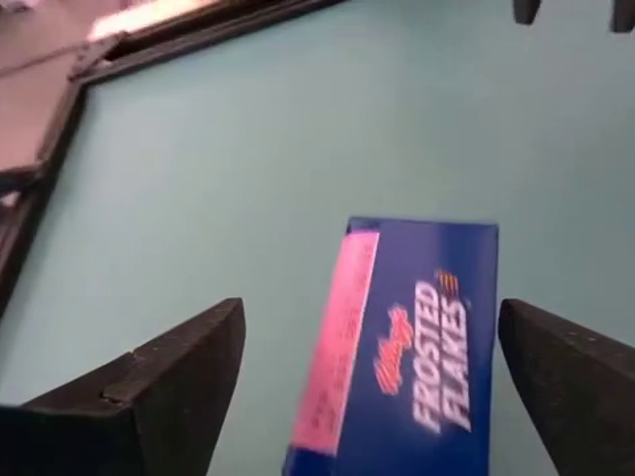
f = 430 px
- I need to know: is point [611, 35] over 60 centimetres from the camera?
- no
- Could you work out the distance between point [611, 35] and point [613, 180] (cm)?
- approx. 12.6 centimetres
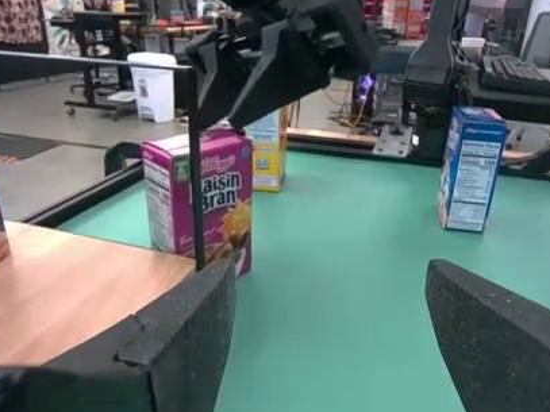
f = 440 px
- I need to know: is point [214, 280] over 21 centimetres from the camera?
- no
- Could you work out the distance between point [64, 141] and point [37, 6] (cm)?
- approx. 204.6 centimetres
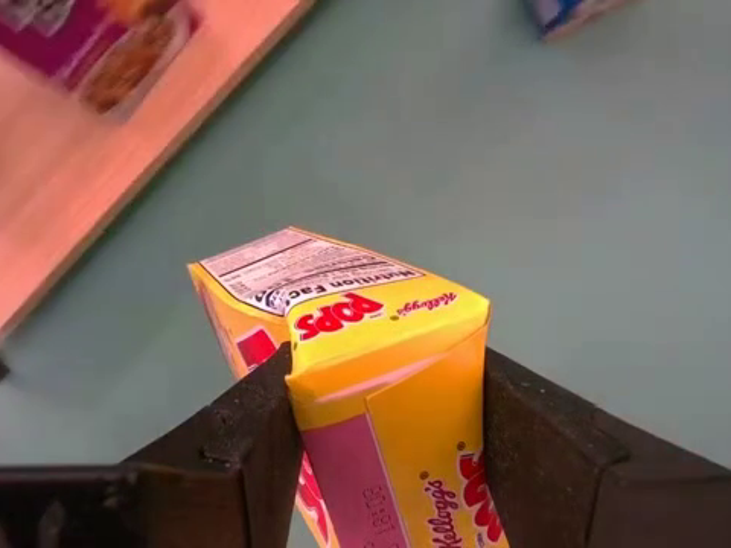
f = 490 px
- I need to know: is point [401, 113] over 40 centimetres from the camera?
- no
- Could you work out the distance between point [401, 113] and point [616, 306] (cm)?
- approx. 16.7 centimetres
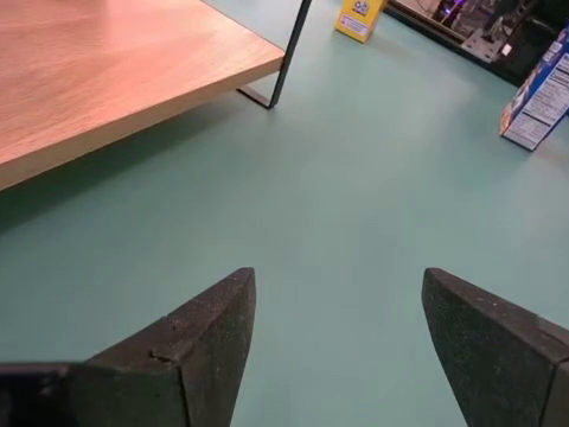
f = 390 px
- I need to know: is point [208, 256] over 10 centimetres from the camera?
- yes
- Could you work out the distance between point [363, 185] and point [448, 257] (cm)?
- approx. 7.7 centimetres
